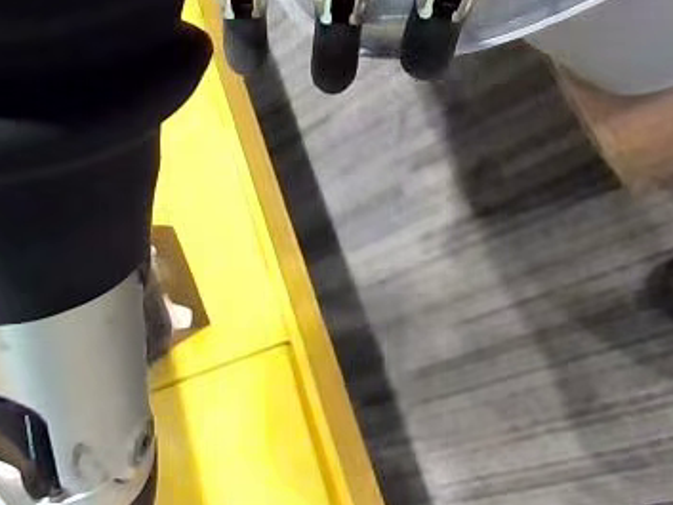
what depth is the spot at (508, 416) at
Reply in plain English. From the viewpoint of this photo, the spot at (508, 416) is 0.614 metres away.
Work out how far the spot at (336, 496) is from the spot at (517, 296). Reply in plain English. The distance of the spot at (336, 496) from the spot at (517, 296) is about 0.277 metres.
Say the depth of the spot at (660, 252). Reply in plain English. Measured from the camera, the spot at (660, 252) is 0.561 metres away.
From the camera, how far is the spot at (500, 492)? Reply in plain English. The spot at (500, 492) is at a depth of 0.618 metres.
